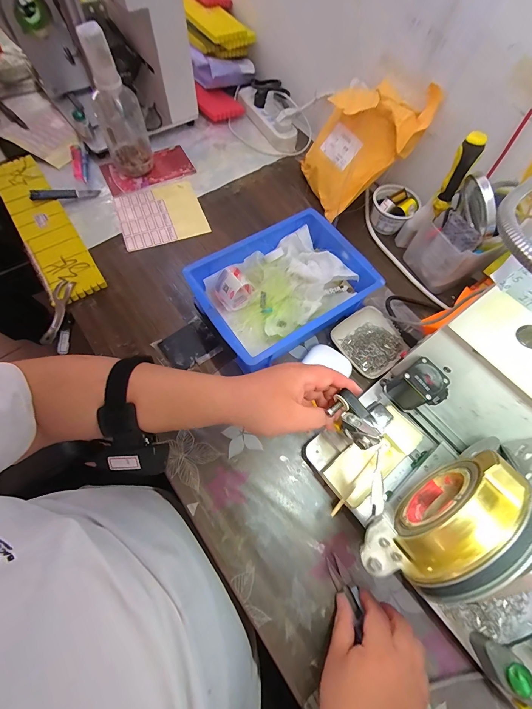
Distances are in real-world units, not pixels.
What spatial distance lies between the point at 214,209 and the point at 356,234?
0.272 meters

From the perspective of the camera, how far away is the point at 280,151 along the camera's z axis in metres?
0.647

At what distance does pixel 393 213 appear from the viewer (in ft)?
1.761

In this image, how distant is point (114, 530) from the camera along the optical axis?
1.045ft

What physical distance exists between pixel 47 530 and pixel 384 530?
0.917ft

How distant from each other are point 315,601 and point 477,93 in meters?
0.675

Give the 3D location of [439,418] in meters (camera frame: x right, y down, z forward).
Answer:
(0.234, 0.086, 0.410)

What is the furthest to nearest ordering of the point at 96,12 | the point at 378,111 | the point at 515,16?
1. the point at 96,12
2. the point at 378,111
3. the point at 515,16

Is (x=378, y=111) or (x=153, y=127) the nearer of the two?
(x=378, y=111)

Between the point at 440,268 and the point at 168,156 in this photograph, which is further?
the point at 168,156

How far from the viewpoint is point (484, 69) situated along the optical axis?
39.2 centimetres

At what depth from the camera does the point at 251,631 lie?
36.9 centimetres

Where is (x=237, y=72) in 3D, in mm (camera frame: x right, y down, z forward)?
(-64, -625, 671)

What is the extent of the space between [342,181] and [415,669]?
66.7 cm

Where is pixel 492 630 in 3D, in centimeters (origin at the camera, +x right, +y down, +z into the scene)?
(24.0, 29.2, 32.1)

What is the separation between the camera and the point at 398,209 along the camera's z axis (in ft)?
1.748

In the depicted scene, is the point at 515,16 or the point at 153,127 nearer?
the point at 515,16

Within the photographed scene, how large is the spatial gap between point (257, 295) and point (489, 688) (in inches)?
20.83

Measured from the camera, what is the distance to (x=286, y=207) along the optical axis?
0.602m

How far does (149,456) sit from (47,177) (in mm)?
635

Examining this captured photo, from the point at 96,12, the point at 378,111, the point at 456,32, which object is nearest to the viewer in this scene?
the point at 456,32

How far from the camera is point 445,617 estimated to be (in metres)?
0.323

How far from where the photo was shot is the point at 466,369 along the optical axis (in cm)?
33.5
